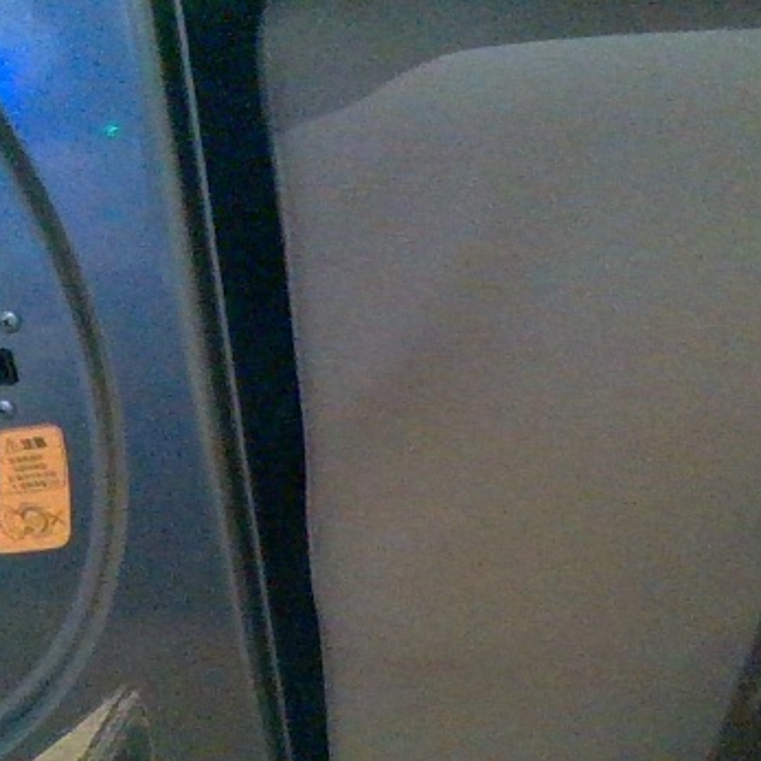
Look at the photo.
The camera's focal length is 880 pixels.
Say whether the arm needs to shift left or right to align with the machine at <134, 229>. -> Left.
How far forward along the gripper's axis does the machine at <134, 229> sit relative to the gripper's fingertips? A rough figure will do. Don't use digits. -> Twenty-five centimetres.
